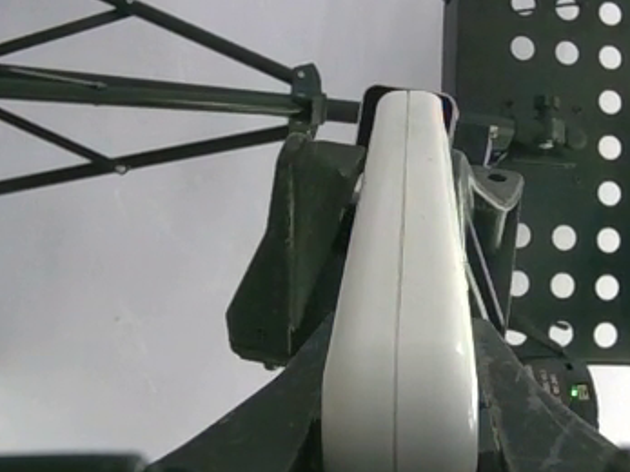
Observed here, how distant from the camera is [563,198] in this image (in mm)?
690

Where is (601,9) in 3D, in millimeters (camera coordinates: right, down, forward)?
(272, -214, 710)

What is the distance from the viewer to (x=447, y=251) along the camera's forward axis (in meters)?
0.105

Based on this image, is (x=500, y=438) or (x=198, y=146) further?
(x=198, y=146)

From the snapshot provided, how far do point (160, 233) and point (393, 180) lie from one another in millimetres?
744

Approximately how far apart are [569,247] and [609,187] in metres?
0.069

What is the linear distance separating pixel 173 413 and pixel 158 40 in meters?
0.395

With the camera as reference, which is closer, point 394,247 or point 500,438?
point 500,438

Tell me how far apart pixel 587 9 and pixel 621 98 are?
9.1cm

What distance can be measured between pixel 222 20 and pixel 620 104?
412 millimetres

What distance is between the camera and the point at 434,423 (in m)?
0.079

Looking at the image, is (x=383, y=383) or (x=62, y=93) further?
(x=62, y=93)

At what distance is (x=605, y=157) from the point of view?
0.695m

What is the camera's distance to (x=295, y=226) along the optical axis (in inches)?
8.59

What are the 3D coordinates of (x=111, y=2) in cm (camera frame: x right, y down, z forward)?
(-16.4, -19.1, 66.6)

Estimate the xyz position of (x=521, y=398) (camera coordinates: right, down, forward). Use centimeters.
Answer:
(2.6, 2.0, 9.5)

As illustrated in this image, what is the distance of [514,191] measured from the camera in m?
0.299

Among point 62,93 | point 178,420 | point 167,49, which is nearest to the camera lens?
point 62,93

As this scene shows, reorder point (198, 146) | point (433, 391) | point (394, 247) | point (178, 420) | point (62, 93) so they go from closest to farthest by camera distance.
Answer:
point (433, 391) → point (394, 247) → point (62, 93) → point (198, 146) → point (178, 420)

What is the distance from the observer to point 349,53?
853mm

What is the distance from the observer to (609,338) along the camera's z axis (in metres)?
0.682

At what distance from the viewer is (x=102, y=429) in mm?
879

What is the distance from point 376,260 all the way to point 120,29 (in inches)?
30.40
